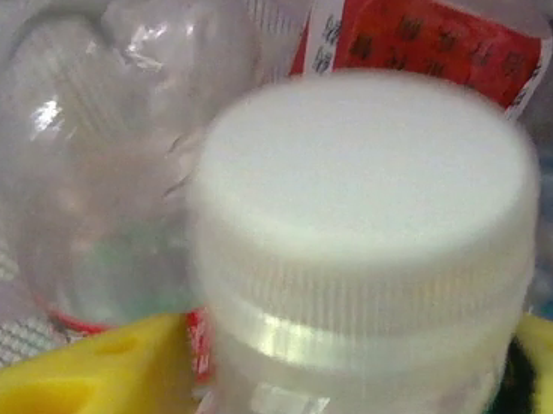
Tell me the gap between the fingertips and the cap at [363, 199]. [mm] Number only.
36
